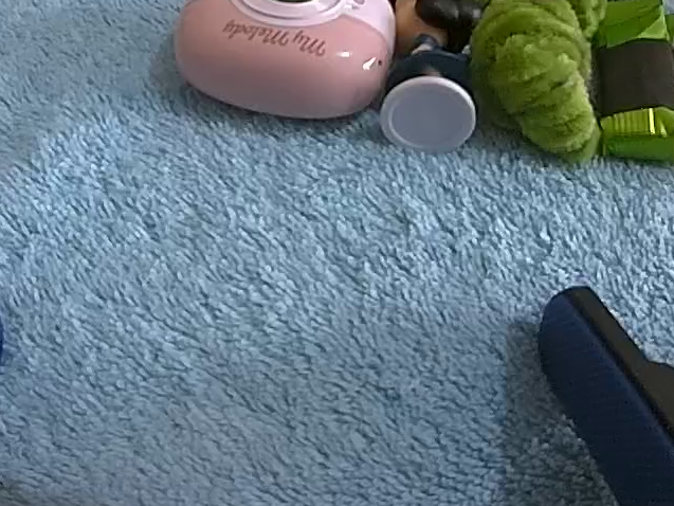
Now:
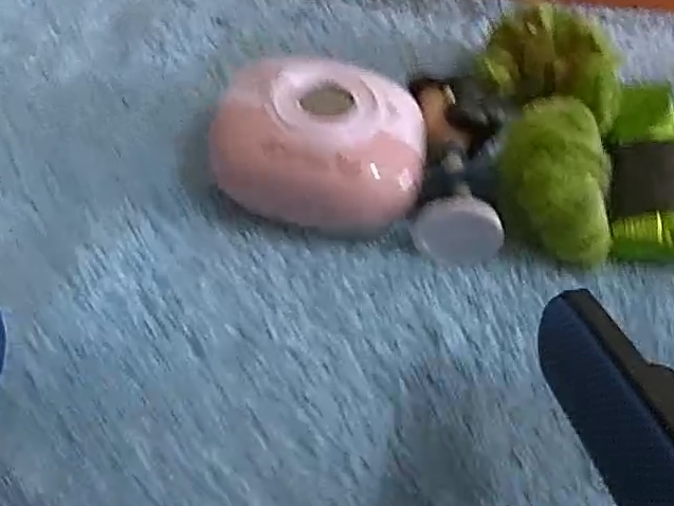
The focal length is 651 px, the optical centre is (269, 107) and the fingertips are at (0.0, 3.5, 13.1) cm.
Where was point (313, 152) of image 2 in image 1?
[273, 33]
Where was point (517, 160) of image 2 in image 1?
[488, 40]
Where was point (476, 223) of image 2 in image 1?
[444, 98]
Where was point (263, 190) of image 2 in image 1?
[226, 75]
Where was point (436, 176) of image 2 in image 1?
[406, 64]
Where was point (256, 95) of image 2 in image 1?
out of view
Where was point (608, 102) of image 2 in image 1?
[592, 6]
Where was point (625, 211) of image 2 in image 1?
[614, 107]
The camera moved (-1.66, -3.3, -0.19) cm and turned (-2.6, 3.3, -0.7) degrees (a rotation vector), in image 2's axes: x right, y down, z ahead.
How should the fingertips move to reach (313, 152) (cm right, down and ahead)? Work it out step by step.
Same point in image 1: (273, 33)
Lens distortion: small
Corrected for the turn = (273, 33) rotated by (2.6, -3.3, 0.7) degrees = (236, 3)
Disparity in y = 3 - 152 = -149 px
Pixels from centre = 3 - 107 = -104 px
Depth = (focal length × move down - pixels from centre × move ahead) / disparity = (651 × (-3.3) - (-104) × (-0.19)) / (-149) = (-2148.3 - 19.76) / (-149) = -2168.06 / (-149) = 14.6 cm
Right of the camera = (x - centre x) × depth / focal length = (313 - 269) × 14.6 / 651 = 1.0 cm
Down from the camera = (y - centre y) × depth / focal length = (152 - 107) × 14.6 / 651 = 1.0 cm
From the fingertips = (right, down, depth) - fingertips = (1.0, 1.0, 14.6) - (0.0, 3.5, 13.1) = (1.0, -2.5, 1.5) cm
Would the fingertips close on that exact spot? no
